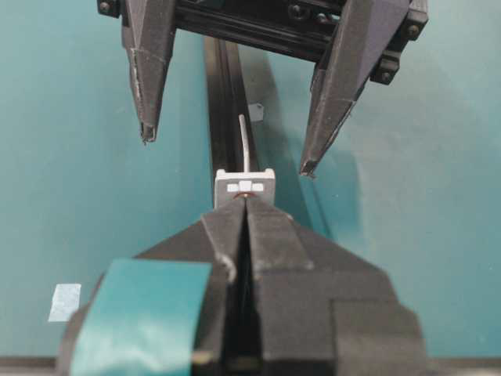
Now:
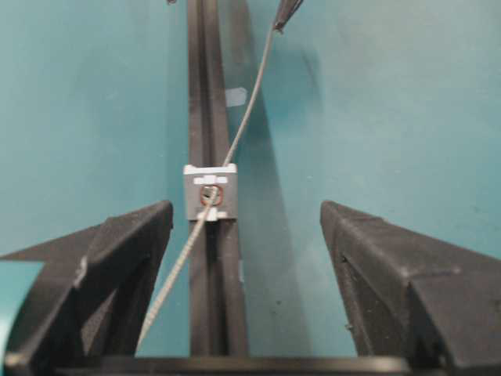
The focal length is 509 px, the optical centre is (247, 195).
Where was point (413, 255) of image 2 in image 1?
on the gripper
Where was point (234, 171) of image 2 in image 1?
[272, 176]
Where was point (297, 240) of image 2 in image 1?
hidden
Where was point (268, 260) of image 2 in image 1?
hidden
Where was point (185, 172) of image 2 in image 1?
[218, 178]
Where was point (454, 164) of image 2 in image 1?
[488, 181]
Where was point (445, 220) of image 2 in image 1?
[486, 239]
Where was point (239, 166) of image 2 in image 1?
hidden
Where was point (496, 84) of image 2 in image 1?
out of view
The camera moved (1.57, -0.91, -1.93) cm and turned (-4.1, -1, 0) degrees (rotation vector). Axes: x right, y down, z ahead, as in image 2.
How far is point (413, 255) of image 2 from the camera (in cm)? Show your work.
Same point in image 1: it moves with the camera, so can't triangulate
Estimated depth ≈ 9.2 cm
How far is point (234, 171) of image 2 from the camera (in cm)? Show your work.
Same point in image 1: (272, 176)
Lens distortion: small
Corrected for the turn = (272, 176) rotated by (4.1, 1, 0) degrees = (281, 139)
Parallax in x = 281 − 234 = 47 px
Pixels from centre = 281 − 247 = 34 px
Depth = (focal length × move right − pixels from centre × move ahead) ÷ parallax = (509 × 1.57 − 34 × (-1.93)) ÷ 47 = (799.13 − (-65.62)) ÷ 47 = 864.75 ÷ 47 = 18.4 cm
